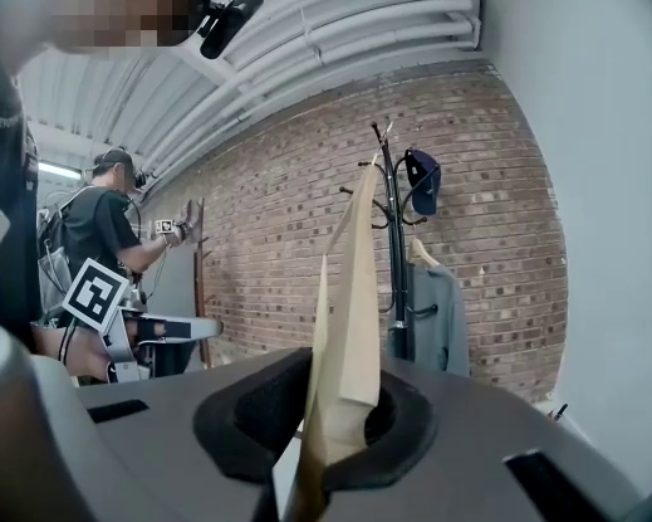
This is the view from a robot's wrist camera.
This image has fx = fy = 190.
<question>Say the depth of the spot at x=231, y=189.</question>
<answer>4.8 feet</answer>
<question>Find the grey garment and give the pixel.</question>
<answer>x=439, y=335</answer>
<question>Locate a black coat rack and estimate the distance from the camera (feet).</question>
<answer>x=398, y=262, 2.2 feet</answer>
